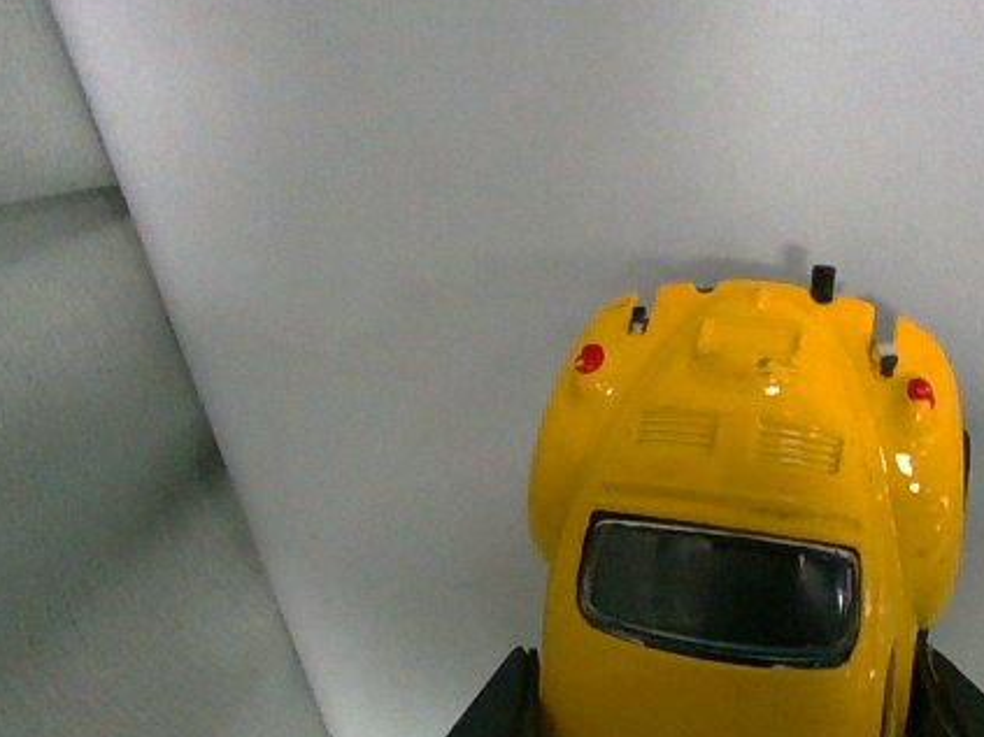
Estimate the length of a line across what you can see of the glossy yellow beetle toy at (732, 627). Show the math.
Physical size ≈ 3.4 cm
Opposite edges: (545, 615), (914, 640)
Size in pixels = √((914 − 545)² + (640 − 615)²) = 370 px
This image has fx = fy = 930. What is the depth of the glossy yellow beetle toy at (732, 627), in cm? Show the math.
Distance from the camera = focal length × physical size / size in pixels = 930 × 3.4 / 370 = 8.5 cm
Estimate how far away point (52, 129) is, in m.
0.12
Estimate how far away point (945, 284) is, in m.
0.10
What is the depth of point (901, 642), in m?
0.08
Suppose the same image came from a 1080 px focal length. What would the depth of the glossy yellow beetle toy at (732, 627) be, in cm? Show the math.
Distance from the camera = focal length × physical size / size in pixels = 1080 × 3.4 / 370 = 9.9 cm
